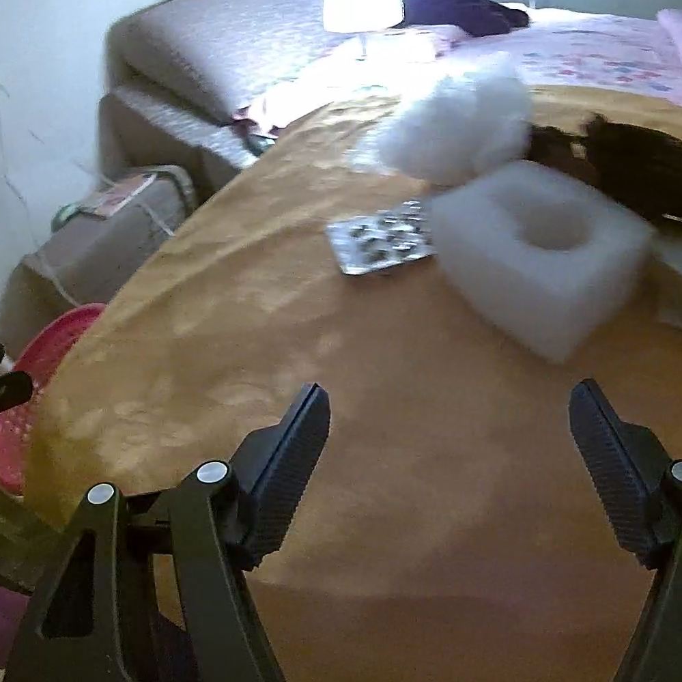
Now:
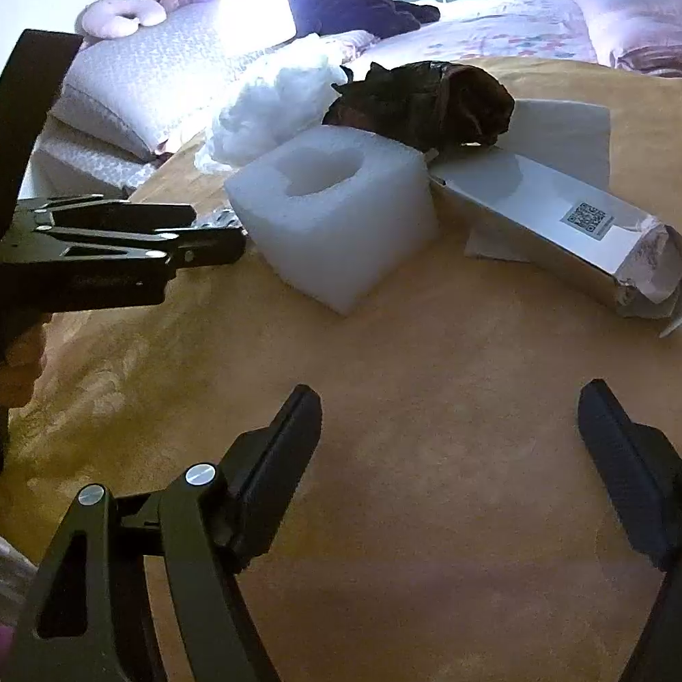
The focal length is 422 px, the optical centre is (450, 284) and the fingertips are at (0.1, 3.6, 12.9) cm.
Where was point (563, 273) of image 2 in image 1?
out of view
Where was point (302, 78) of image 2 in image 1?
[503, 102]
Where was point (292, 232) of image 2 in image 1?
[551, 292]
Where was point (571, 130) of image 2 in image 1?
out of view
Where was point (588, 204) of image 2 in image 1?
out of view
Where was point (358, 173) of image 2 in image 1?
[597, 236]
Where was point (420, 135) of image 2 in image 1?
[655, 208]
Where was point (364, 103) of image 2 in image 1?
[571, 147]
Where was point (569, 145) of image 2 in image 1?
out of view
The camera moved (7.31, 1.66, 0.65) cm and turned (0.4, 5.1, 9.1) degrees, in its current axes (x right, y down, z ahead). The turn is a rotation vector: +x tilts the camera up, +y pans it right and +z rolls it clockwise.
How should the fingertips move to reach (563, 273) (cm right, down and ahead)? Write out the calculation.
In image 1: out of view, so can't triangulate
Depth by eye ≈ 14.3 cm
Right of the camera = (x − centre x) × depth ÷ focal length = (563 − 450) × 14.3 ÷ 422 = 3.8 cm
Down from the camera = (y − centre y) × depth ÷ focal length = (273 − 284) × 14.3 ÷ 422 = -0.4 cm
From the fingertips = (right, down, depth) − fingertips = (3.8, -0.4, 14.3) − (0.1, 3.6, 12.9) = (3.7, -4.0, 1.4) cm
Is that point where the fingertips would close? no
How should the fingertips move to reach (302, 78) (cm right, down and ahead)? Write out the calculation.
In image 1: (503, 102)
Lens distortion: too large to triangulate
Depth by eye ≈ 19.3 cm
Right of the camera ≈ -7.8 cm
Down from the camera ≈ -10.8 cm
From the fingertips = (right, down, depth) − fingertips = (-7.8, -10.8, 19.3) − (0.1, 3.6, 12.9) = (-7.9, -14.4, 6.4) cm
Is that point where the fingertips would close? no
